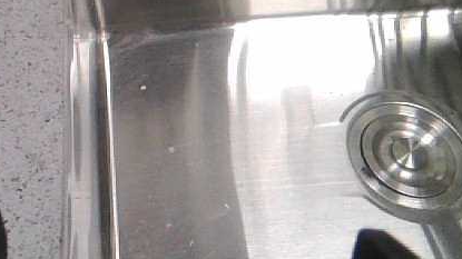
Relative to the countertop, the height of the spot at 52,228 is 0.0 cm.
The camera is 25.7 cm above the countertop.
